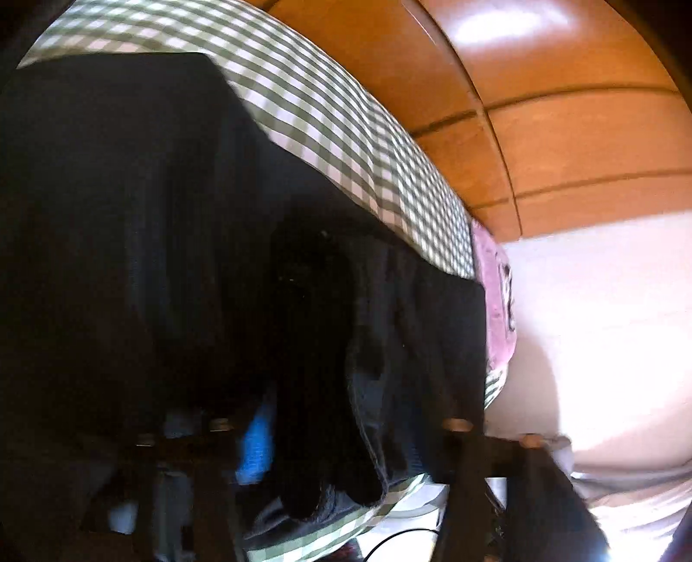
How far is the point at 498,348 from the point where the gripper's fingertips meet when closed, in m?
0.59

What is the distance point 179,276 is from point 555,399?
49.54 inches

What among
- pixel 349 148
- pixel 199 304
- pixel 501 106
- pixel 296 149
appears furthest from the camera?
pixel 501 106

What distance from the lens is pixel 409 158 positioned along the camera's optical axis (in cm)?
38.4

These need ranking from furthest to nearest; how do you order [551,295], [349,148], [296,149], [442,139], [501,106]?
[551,295], [442,139], [501,106], [349,148], [296,149]

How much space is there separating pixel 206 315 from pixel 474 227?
69.0 centimetres

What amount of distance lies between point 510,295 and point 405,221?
60.2cm

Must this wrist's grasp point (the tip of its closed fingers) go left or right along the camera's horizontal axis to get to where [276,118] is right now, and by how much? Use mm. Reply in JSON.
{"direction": "left", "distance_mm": 53}

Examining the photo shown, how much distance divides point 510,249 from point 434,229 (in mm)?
832

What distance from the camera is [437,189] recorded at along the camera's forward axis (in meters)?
0.48

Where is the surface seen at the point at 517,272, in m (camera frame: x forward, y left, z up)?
(0.973, -0.764, 0.121)

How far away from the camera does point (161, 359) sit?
0.08 meters

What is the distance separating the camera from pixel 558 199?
24.54 inches

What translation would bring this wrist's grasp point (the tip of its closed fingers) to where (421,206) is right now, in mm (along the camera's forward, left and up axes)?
(254, -125, 182)

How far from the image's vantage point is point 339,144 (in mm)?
237

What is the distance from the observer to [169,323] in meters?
0.08

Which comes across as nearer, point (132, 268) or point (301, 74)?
point (132, 268)

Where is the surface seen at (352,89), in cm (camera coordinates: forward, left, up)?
(28.9, -1.5, 30.0)

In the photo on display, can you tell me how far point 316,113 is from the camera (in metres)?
0.22

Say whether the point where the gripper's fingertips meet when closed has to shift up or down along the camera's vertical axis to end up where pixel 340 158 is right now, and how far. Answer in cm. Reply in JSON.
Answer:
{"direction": "up", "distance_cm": 17.3}

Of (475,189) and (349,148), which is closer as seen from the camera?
(349,148)

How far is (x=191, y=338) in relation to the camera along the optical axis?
3.45 inches

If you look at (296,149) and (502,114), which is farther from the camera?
(502,114)

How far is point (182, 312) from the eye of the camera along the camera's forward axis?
8.6cm

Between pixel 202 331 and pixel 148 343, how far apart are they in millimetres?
23

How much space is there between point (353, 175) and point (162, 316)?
22.3 centimetres

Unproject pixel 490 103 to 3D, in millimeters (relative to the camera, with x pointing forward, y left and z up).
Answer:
(349, -290, 386)
